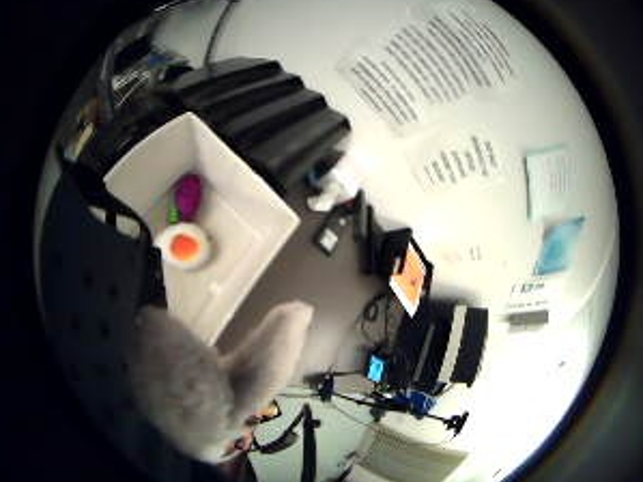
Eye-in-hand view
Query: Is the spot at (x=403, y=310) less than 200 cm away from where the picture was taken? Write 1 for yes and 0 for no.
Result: 1
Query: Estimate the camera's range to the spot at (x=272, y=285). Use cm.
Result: 43.2 cm or so.
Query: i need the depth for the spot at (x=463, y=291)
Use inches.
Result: Approximately 32.0 in.
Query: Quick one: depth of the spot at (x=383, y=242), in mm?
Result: I'd say 724 mm.
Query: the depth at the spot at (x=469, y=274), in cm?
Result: Its depth is about 66.0 cm.
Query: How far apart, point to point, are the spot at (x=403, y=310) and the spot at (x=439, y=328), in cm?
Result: 53.2 cm or so.
